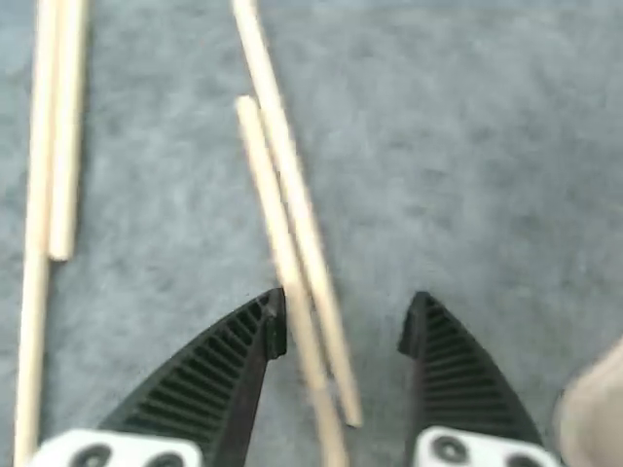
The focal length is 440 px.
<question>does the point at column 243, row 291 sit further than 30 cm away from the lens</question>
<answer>Nope.</answer>
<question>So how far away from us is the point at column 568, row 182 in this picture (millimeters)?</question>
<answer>150 mm.</answer>
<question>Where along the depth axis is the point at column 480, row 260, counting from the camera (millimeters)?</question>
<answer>149 mm.</answer>
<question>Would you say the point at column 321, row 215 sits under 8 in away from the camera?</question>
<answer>Yep.</answer>
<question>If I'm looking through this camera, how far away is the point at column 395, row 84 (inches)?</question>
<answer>5.8 in.</answer>
